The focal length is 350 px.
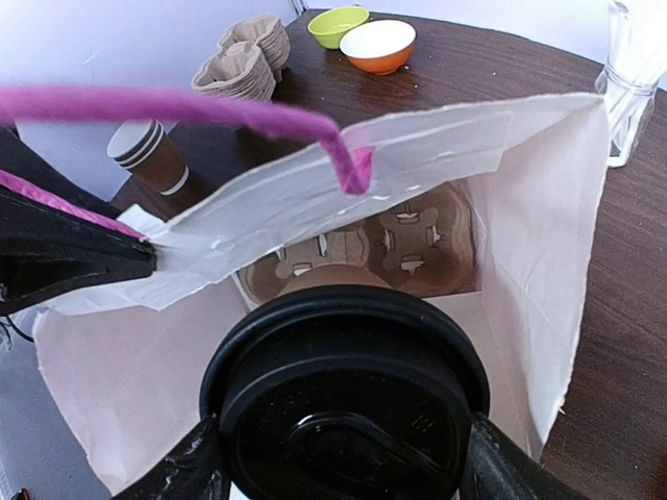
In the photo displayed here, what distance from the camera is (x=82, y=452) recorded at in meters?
0.340

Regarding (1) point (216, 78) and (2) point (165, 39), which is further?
(2) point (165, 39)

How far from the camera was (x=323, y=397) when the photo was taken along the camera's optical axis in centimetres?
7.8

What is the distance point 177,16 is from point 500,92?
2.031 ft

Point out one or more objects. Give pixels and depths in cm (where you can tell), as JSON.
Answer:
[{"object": "cardboard drink carrier", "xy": [391, 245]}, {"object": "black lid", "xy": [344, 406], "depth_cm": 7.9}, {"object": "orange bowl", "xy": [377, 47]}, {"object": "white paper bag", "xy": [532, 260]}]

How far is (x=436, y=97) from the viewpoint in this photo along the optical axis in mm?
454

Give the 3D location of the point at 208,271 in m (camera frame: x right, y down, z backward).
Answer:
(-0.047, 0.009, -0.123)

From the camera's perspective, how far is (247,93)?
0.449m

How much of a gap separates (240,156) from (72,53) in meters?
0.391

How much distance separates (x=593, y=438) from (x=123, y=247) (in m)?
0.355

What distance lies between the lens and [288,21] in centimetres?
76.6

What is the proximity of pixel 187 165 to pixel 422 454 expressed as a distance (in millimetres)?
561

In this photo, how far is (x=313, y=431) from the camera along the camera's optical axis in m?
0.080

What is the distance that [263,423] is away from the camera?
0.261 feet

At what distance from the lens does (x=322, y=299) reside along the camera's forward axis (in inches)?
3.40

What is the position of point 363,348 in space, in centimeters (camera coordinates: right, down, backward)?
(0.6, 2.3, -7.8)

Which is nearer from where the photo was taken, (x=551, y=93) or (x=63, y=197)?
(x=63, y=197)
